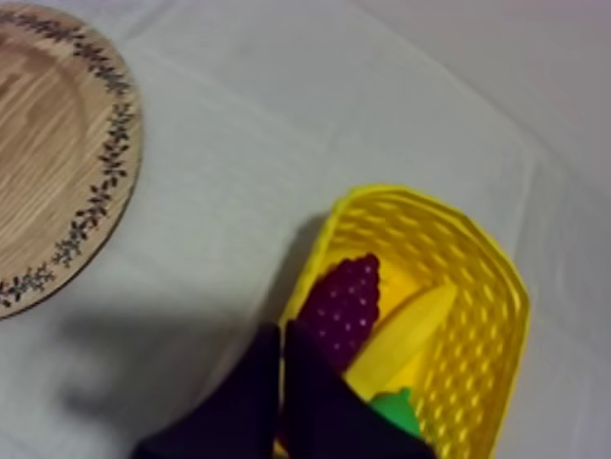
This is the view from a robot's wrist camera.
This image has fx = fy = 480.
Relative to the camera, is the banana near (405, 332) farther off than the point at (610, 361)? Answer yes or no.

No

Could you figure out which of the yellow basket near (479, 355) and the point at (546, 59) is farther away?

point at (546, 59)

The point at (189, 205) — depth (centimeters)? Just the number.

36.9

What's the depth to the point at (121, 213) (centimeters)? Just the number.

33.7

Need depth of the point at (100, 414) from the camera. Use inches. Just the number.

11.8

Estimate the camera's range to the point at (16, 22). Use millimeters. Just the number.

355

